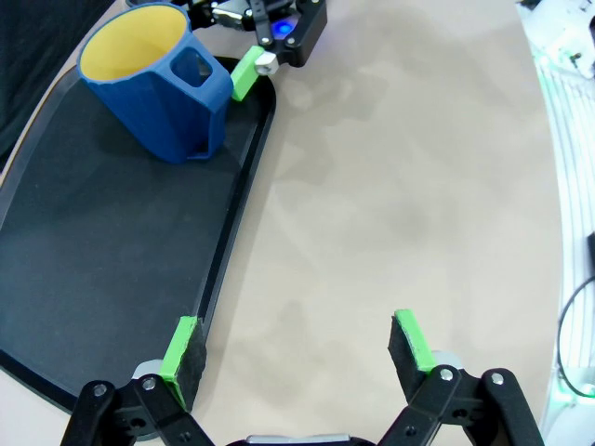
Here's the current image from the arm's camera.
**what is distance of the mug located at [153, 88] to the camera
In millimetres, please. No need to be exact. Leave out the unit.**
178

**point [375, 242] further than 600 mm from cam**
Nope

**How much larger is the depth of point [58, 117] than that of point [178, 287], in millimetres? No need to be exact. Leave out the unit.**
46

